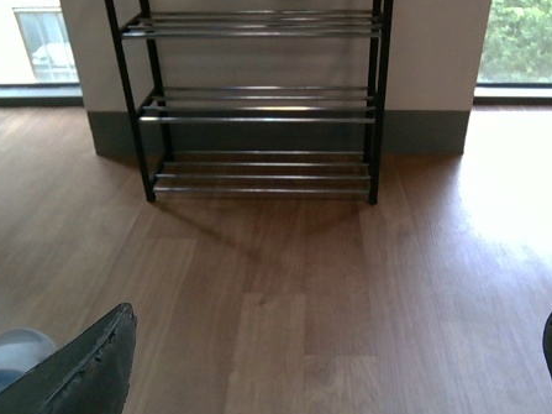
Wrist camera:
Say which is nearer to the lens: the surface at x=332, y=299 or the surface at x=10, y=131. the surface at x=332, y=299
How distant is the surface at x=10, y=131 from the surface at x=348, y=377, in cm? 118.7 cm
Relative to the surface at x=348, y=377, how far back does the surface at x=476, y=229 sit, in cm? 28.0 cm
